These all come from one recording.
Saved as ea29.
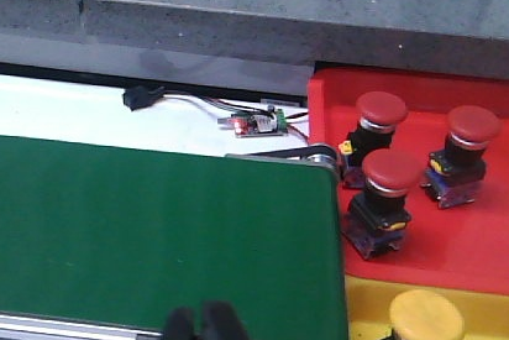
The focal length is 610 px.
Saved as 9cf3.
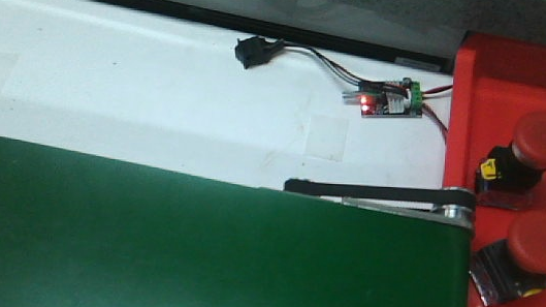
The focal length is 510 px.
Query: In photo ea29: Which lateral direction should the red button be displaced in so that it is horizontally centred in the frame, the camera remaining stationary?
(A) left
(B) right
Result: (A)
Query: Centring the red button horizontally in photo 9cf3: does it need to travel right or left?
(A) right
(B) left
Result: (B)
